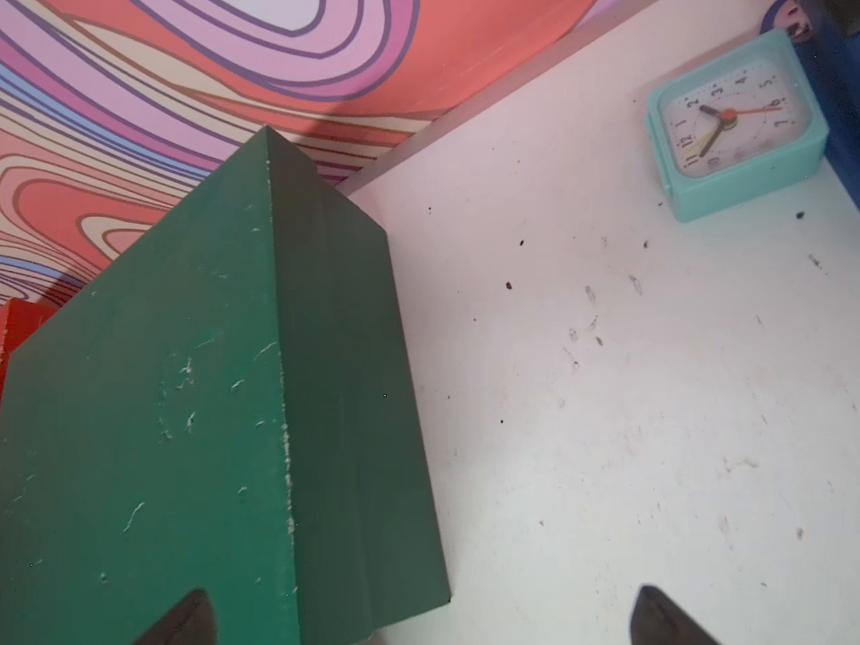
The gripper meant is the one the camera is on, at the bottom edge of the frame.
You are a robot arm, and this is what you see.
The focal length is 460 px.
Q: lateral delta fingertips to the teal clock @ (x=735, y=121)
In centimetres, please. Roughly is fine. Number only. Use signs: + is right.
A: +14
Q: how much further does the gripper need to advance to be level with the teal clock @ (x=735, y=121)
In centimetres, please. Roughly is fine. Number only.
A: 18
